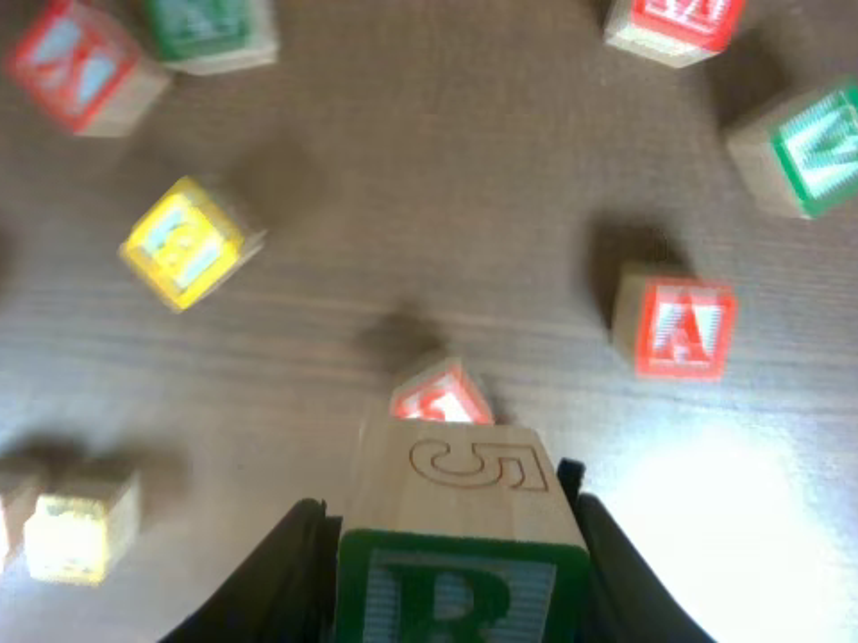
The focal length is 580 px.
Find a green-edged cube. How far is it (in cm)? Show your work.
Position in the image: (812, 154)
Endpoints: (786, 103), (838, 203)
Size in pixels = √((838 - 786)² + (203 - 103)²) = 113 px
Physical size ≈ 3.6 cm
Distance from the camera = focal length × physical size / size in pixels = 580 × 3.6 / 113 = 18.5 cm
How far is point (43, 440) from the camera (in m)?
0.258
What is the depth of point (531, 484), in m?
0.081
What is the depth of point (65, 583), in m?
0.281
